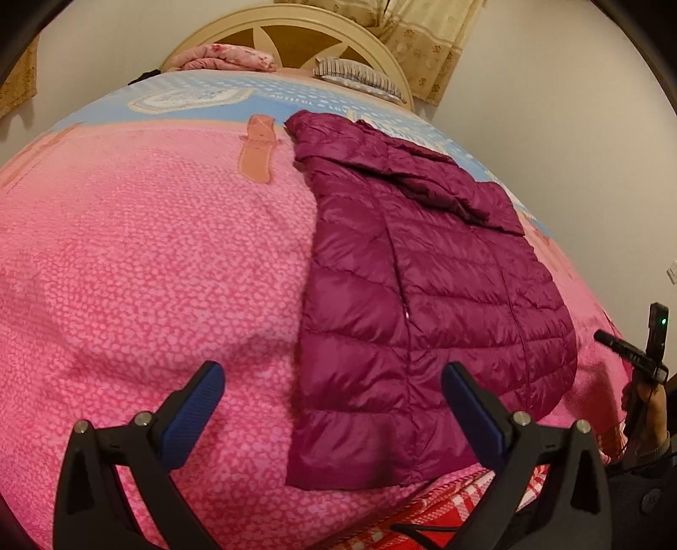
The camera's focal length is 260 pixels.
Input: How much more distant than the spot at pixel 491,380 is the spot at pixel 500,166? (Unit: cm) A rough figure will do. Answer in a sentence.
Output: Seen from the camera, the spot at pixel 500,166 lies further off than the spot at pixel 491,380 by about 129cm.
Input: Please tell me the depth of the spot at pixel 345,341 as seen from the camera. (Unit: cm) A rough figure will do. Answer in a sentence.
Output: Measured from the camera, the spot at pixel 345,341 is 16cm away.
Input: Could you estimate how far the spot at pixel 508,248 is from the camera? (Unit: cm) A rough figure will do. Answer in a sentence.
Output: The spot at pixel 508,248 is at a depth of 32cm.
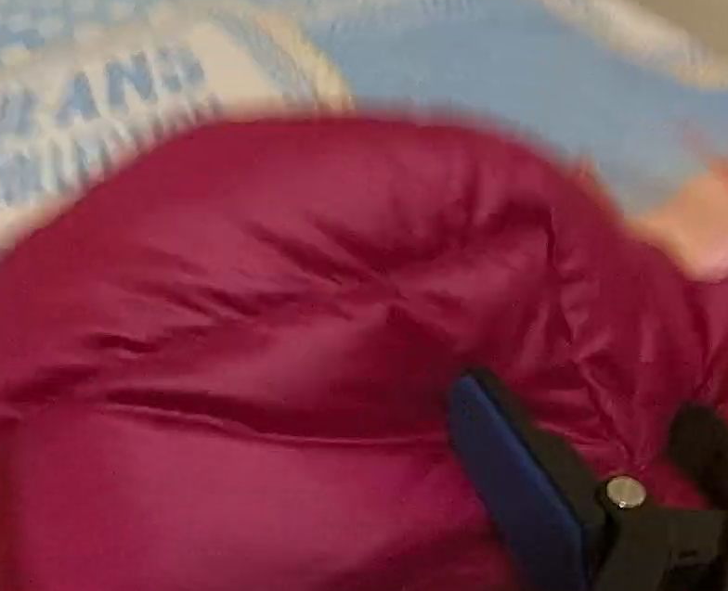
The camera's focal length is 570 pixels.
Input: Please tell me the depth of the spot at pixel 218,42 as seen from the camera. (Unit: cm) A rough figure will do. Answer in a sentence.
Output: Measured from the camera, the spot at pixel 218,42 is 39cm away.
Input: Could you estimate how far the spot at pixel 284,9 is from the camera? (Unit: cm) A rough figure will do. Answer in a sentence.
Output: The spot at pixel 284,9 is at a depth of 43cm.
